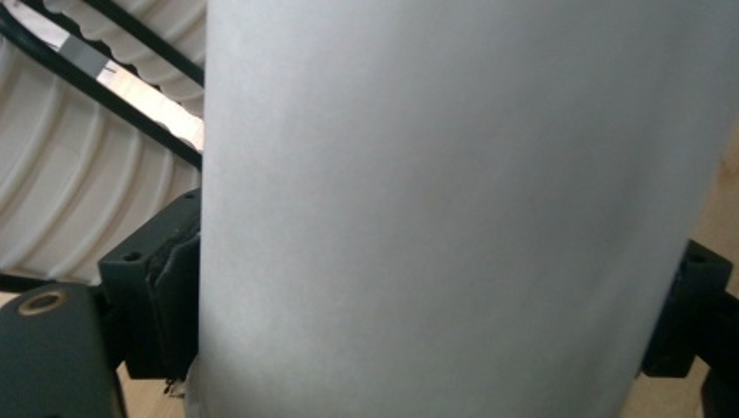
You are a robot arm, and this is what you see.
i need the depth for the cup wall at column 454, row 209
Answer:
~4.5 centimetres
how far away is the surface at column 717, row 194 from the camera in this shot
Answer:
~12.2 centimetres
Now determine: the surface at column 93, row 26 or the surface at column 476, row 223, which is farther from the camera?
Answer:
the surface at column 93, row 26
what's the real distance the cup wall at column 454, row 209 to the surface at column 476, row 223
Answer:
~0.3 centimetres
The surface at column 100, row 319 — depth?
Answer:
~6.1 centimetres
Which of the surface at column 91, row 136 or the surface at column 142, row 357 is the shorter distance from the camera?
Answer:
the surface at column 142, row 357
how far between the surface at column 100, row 319 and the surface at column 93, row 26
Answer:
~14.2 centimetres
Where along the depth axis is the surface at column 121, row 140, counting from the camera?
Answer:
~14.9 centimetres
